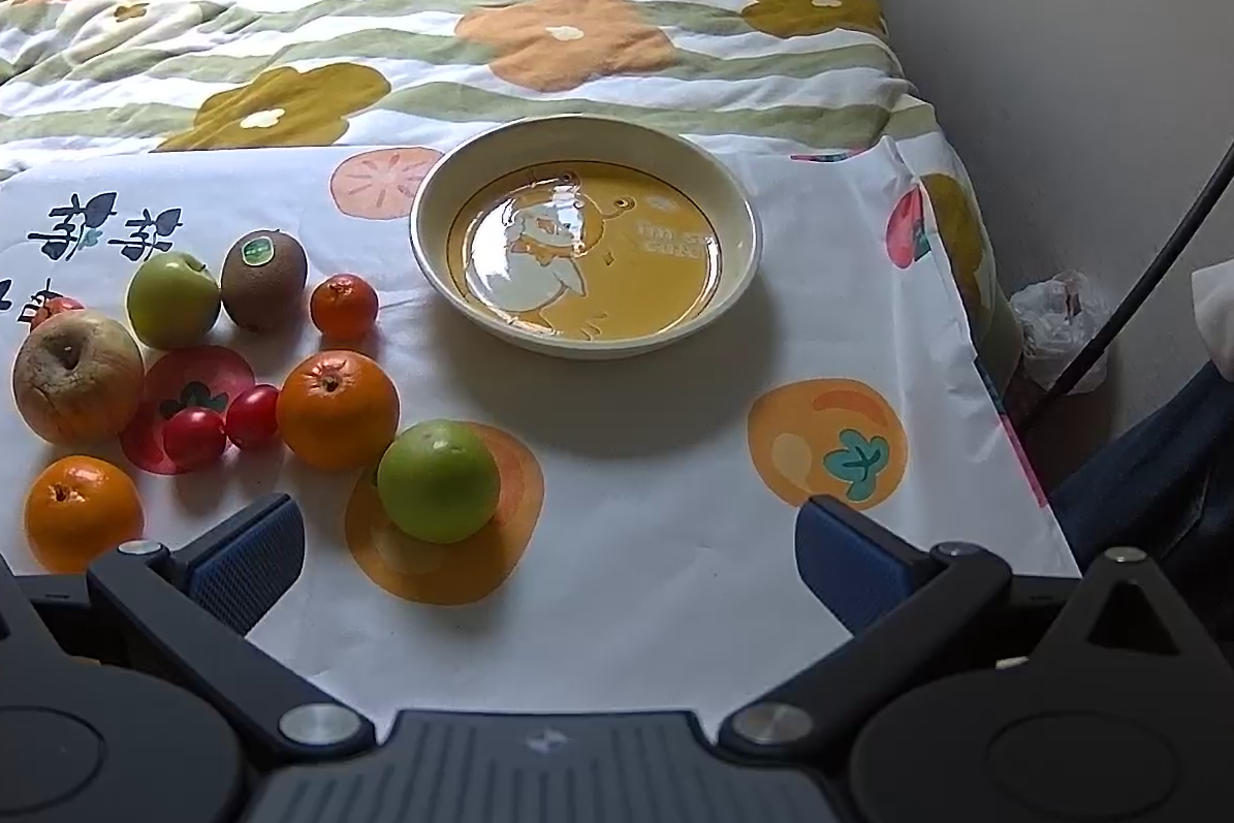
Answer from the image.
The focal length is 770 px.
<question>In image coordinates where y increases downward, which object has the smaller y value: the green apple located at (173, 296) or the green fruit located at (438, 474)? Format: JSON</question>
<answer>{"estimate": "the green apple"}</answer>
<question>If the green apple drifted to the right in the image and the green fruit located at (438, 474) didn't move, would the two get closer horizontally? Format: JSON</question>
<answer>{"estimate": "yes"}</answer>
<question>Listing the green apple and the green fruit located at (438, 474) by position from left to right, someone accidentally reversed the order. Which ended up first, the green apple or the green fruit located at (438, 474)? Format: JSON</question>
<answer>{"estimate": "the green fruit"}</answer>
